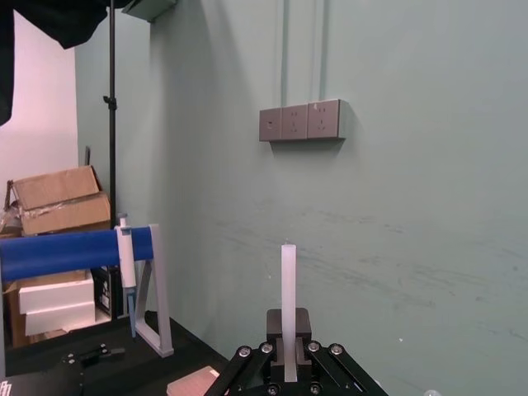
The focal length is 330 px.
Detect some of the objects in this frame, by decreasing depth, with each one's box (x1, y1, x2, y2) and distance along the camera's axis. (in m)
- brown cardboard box: [12, 166, 110, 235], 1.653 m
- white box: [26, 301, 96, 336], 1.577 m
- white box: [19, 271, 94, 314], 1.526 m
- brown cardboard box: [3, 271, 86, 347], 1.474 m

